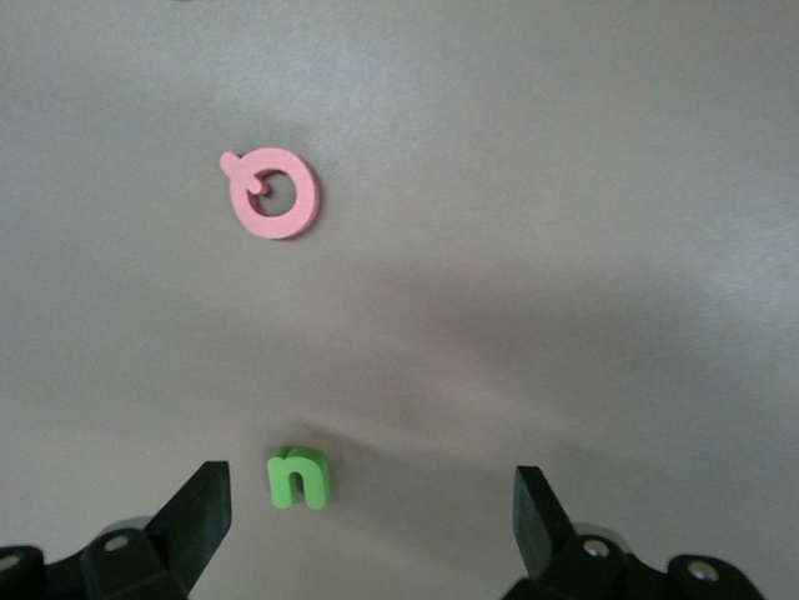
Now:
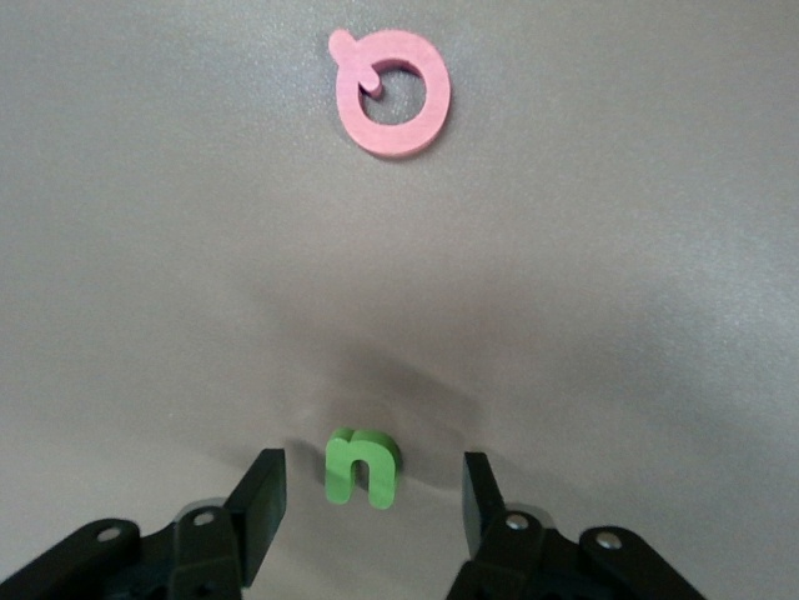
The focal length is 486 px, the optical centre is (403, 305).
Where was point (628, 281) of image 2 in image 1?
[478, 311]
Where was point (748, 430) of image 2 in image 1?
[593, 416]
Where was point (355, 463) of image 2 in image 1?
[291, 474]
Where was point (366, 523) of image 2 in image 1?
[309, 521]
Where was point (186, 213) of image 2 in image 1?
[135, 295]
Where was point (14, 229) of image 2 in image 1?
[6, 321]
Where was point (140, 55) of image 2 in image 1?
[84, 181]
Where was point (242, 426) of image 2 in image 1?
[202, 455]
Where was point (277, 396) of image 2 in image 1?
[225, 428]
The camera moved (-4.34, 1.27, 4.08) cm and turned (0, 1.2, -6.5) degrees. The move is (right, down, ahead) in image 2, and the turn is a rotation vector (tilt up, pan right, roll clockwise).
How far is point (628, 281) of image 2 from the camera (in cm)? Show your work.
In image 1: (478, 311)
Lens distortion: small
Without the rotation = (478, 311) rotated by (0, -1.2, 6.5) degrees = (466, 319)
Parallax in x = 466 - 628 = -162 px
Pixels from centre = 466 - 403 = 63 px
Depth = (focal length × move right - pixels from centre × move ahead) / parallax = (486 × (-4.34) - 63 × 4.08) / (-162) = (-2109.24 - 257.04) / (-162) = -2366.28 / (-162) = 14.6 cm
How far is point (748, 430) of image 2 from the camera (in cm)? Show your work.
In image 1: (593, 416)
Lens distortion: small
Without the rotation = (593, 416) rotated by (0, -1.2, 6.5) degrees = (568, 435)
Parallax in x = 568 - 748 = -180 px
Pixels from centre = 568 - 403 = 165 px
Depth = (focal length × move right - pixels from centre × move ahead) / parallax = (486 × (-4.34) - 165 × 4.08) / (-180) = (-2109.24 - 673.2) / (-180) = -2782.44 / (-180) = 15.5 cm
